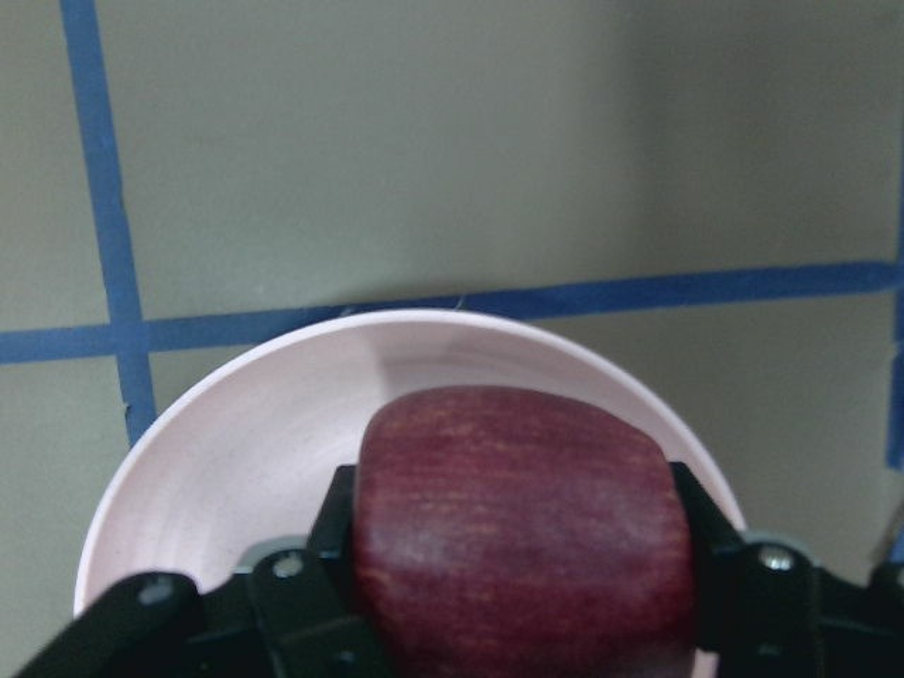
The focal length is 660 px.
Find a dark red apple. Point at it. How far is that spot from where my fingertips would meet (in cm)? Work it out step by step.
Where the fingertips would meet: pixel (511, 496), depth ≈ 15.9 cm
Dark red apple: pixel (523, 540), depth ≈ 11.5 cm
Ahead = object depth - fingertip depth = 11.5 - 15.9 = -4.4 cm
Right of the fingertips ≈ -0.1 cm
Down from the fingertips ≈ -0.3 cm
Distance = √(ahead² + right² + down²) = √((-4.4)² + (-0.1)² + (-0.3)²) = 4.4 cm
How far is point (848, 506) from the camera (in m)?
0.216
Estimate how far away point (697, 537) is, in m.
0.121
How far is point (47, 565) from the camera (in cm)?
21.5
